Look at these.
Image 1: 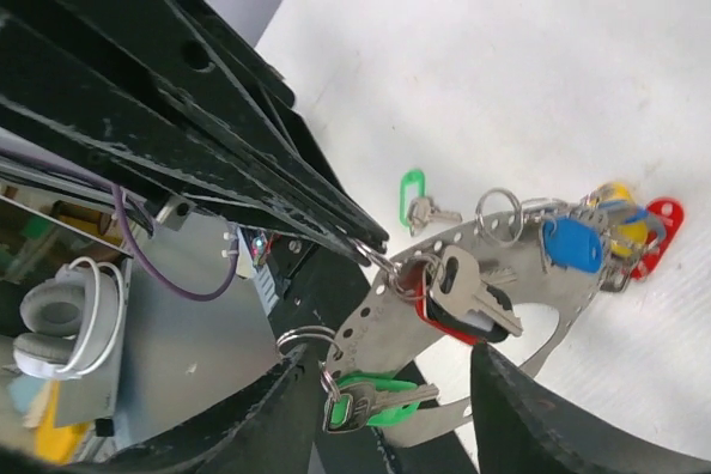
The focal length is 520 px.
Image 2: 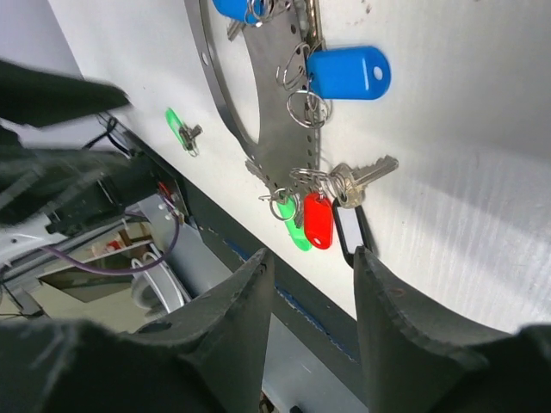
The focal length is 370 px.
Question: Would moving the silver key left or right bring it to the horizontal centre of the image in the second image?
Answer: left

